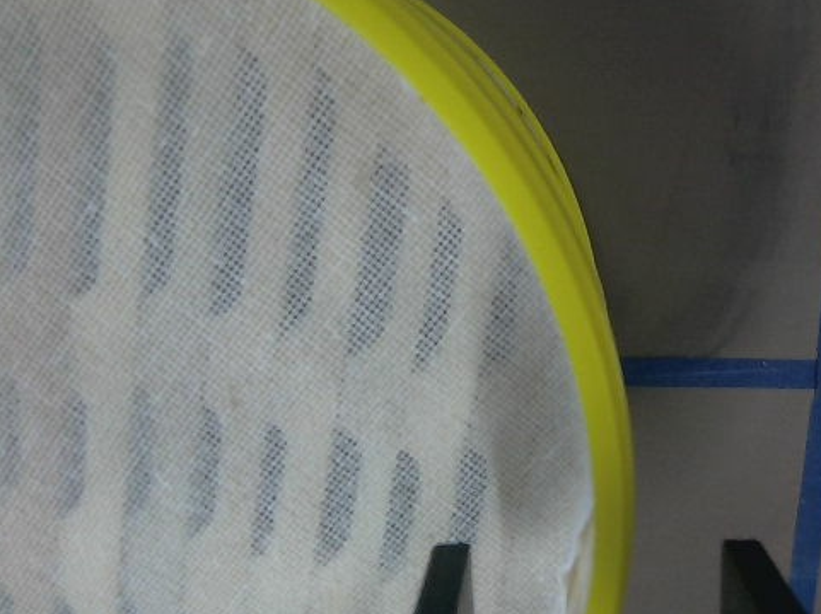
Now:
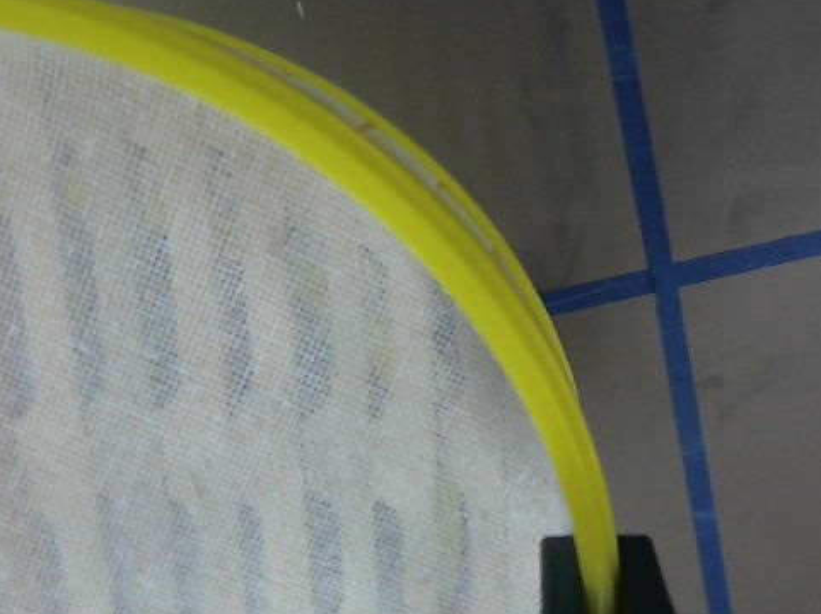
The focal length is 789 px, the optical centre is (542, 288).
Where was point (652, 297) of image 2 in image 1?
[811, 393]
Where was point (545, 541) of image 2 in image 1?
moved
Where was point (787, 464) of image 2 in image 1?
out of view
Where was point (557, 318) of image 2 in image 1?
[695, 390]
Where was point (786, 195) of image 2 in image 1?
out of view
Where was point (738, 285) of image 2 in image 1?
out of view
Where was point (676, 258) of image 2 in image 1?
out of view
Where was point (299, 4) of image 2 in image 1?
out of view
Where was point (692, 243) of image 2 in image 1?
out of view
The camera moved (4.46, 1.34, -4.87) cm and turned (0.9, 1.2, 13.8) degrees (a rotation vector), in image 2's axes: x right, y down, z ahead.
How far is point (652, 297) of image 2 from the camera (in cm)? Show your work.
Match in image 1: (811, 393)
Lens distortion: small
With the camera's turn undone = (811, 393) rotated by (-0.9, -1.2, -13.8) degrees = (812, 340)
Disparity in x = 812 - 652 = 160 px
Pixels from centre = 812 - 542 = 270 px
Depth = (focal length * move right - pixels from centre * move ahead) / disparity = (789 * 4.46 - 270 * (-4.87)) / 160 = (3518.94 - (-1314.9)) / 160 = 4833.84 / 160 = 30.2 cm
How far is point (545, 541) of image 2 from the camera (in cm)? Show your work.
Match in image 1: it moved, so can't triangulate
Depth by eye ~ 15.3 cm
